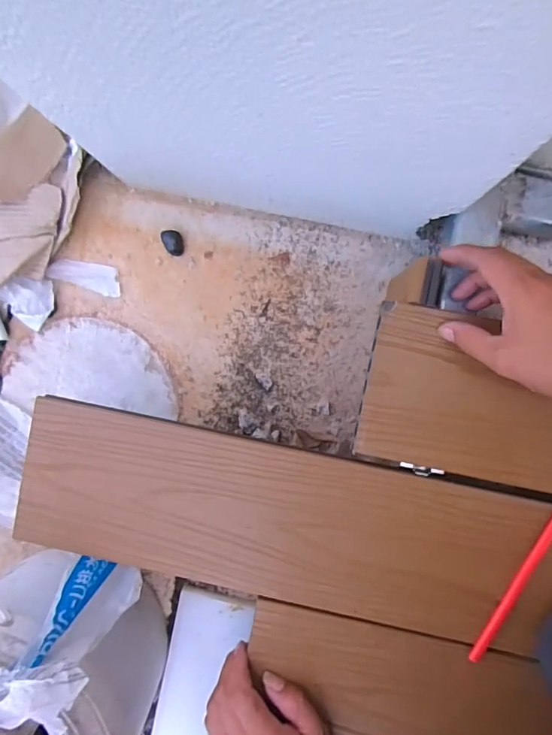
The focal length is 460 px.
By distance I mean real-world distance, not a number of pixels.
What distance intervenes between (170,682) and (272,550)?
281 millimetres

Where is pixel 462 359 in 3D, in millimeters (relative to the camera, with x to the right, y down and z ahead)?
(163, -7, 405)

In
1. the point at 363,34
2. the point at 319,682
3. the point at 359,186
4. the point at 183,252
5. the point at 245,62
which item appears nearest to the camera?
the point at 363,34

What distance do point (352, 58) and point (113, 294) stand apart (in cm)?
41.0

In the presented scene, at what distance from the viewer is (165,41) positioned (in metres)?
0.241

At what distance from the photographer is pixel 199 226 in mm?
550

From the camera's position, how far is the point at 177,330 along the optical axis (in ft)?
1.837

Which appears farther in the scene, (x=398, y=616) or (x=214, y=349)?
(x=214, y=349)

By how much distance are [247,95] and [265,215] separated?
10.25 inches

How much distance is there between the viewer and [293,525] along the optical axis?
412 millimetres

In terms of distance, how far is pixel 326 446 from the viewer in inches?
21.56

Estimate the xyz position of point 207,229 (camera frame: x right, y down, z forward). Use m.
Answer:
(-0.082, -0.164, 0.549)

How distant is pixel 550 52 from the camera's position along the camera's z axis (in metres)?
0.194

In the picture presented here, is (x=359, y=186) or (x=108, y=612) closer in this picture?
(x=359, y=186)

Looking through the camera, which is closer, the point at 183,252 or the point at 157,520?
the point at 157,520

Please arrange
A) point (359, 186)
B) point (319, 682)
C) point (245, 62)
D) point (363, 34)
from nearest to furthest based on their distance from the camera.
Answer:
point (363, 34), point (245, 62), point (359, 186), point (319, 682)

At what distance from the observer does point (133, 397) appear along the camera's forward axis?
0.569 metres

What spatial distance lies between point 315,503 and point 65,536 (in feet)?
0.809

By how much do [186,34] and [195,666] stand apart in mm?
605

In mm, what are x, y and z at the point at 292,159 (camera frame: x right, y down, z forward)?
(13, -164, 364)

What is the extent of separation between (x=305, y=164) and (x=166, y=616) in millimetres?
539

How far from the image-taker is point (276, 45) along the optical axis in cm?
22.4

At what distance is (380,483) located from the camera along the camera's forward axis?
16.75 inches
